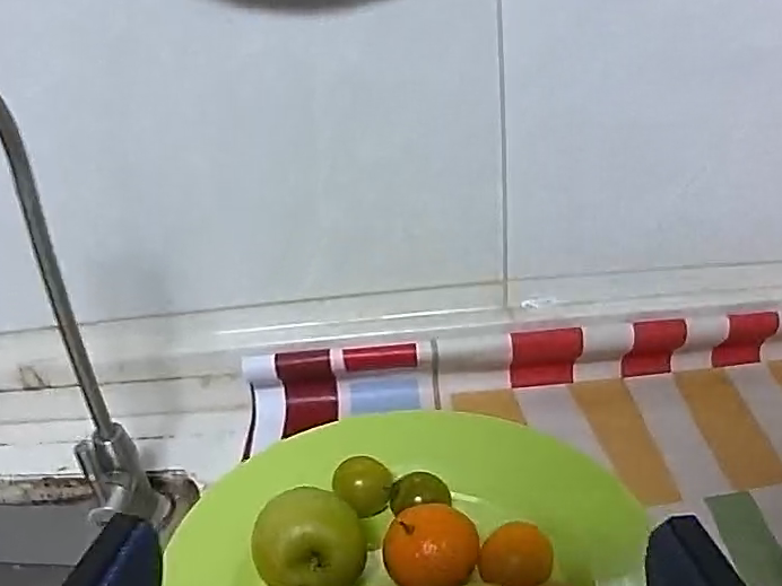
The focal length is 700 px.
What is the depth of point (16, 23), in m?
0.31
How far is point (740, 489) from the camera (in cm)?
32.6
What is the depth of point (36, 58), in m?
0.32
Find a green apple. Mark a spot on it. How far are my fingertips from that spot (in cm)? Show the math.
Where the fingertips would meet: at (402, 517), depth ≈ 13.1 cm
Green apple: at (307, 539), depth ≈ 26.8 cm
Ahead = object depth - fingertip depth = 26.8 - 13.1 = 13.7 cm
Right of the fingertips ≈ -3.8 cm
Down from the fingertips ≈ 4.6 cm
Total distance = √(ahead² + right² + down²) = √(13.7² + (-3.8)² + 4.6²) = 14.9 cm
